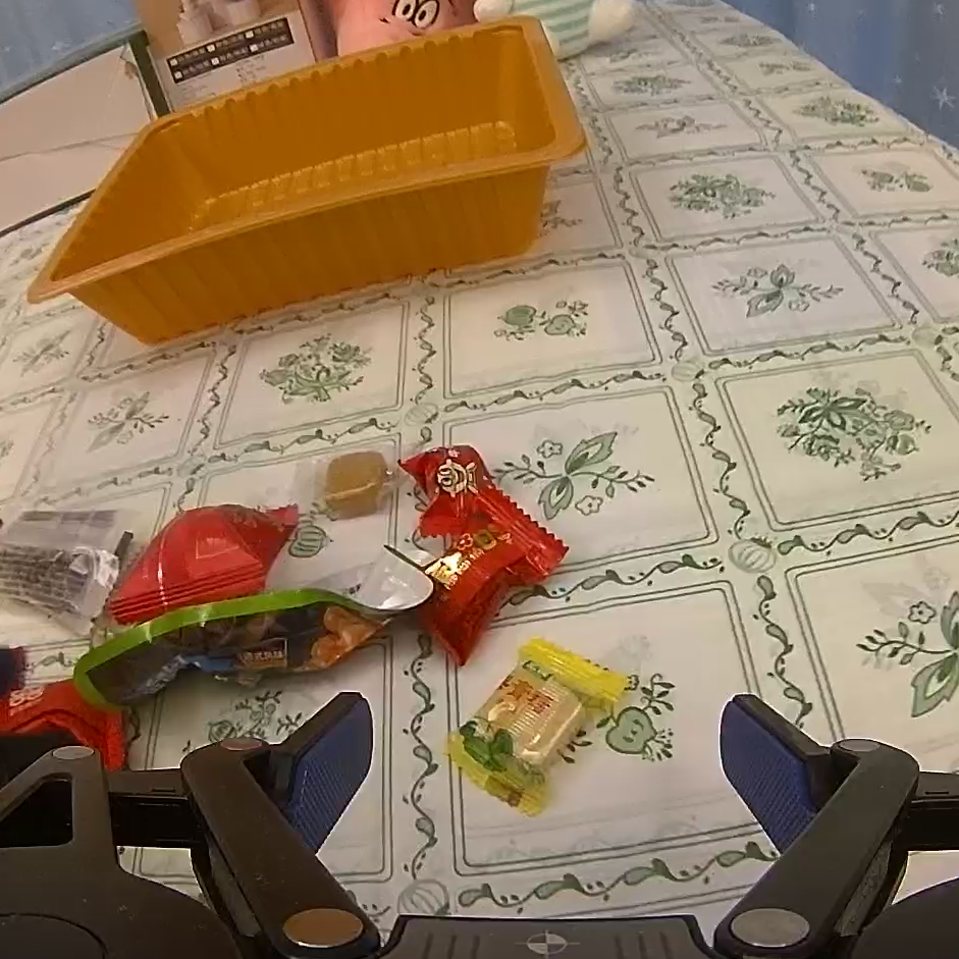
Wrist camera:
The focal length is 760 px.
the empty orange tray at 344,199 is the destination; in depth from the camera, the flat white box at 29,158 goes closer
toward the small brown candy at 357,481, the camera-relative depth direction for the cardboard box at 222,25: closer
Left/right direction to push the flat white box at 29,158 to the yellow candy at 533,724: right.
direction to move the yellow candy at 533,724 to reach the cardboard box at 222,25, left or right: left
